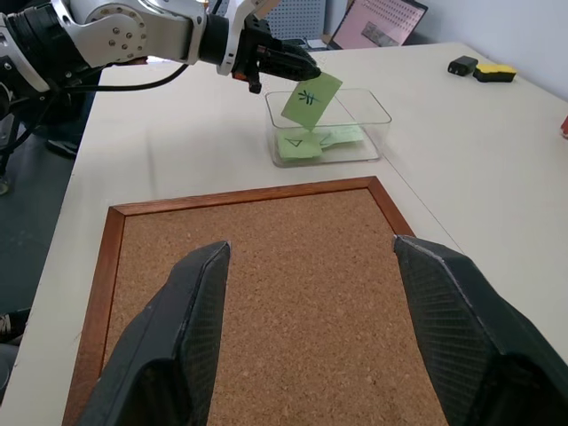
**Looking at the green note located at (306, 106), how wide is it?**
48 millimetres

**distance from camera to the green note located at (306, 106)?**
458 millimetres

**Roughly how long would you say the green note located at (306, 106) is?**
72 millimetres

